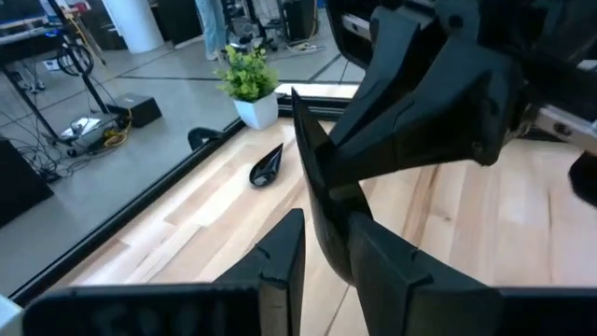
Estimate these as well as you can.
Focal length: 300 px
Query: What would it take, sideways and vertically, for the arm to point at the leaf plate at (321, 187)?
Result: 2 mm left; 6 mm up
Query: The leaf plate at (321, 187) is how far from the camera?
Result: about 125 mm
